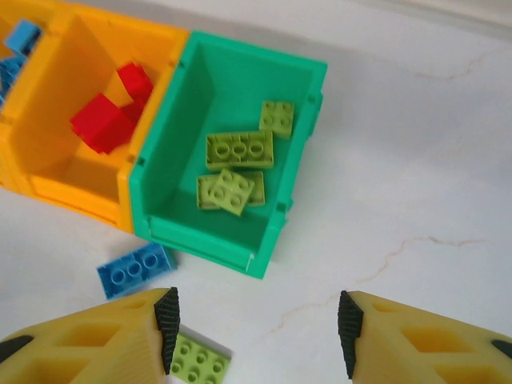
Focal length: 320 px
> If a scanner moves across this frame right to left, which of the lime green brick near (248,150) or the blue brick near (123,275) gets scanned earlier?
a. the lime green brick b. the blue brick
a.
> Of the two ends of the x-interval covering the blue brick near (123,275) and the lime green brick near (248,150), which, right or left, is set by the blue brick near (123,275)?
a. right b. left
b.
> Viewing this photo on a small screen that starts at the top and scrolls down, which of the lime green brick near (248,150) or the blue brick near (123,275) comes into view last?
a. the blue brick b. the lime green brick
a.
